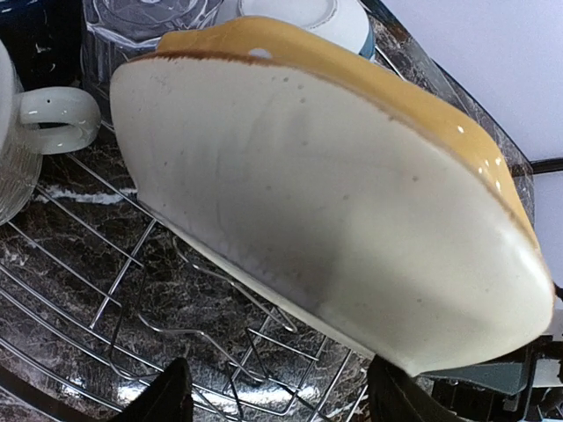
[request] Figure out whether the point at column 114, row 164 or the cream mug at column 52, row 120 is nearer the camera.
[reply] the cream mug at column 52, row 120
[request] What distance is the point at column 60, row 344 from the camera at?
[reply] 168 mm
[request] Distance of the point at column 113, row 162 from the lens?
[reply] 196 mm
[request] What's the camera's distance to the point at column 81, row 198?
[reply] 185 mm
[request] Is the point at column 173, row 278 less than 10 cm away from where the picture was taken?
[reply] no
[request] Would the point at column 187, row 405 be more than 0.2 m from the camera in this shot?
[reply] no
